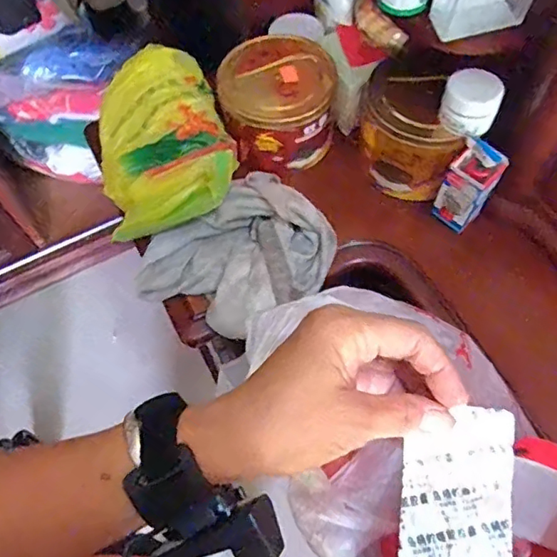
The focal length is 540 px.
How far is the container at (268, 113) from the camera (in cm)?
65.6
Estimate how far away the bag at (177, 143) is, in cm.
62.9
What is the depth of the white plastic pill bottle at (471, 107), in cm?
53.6
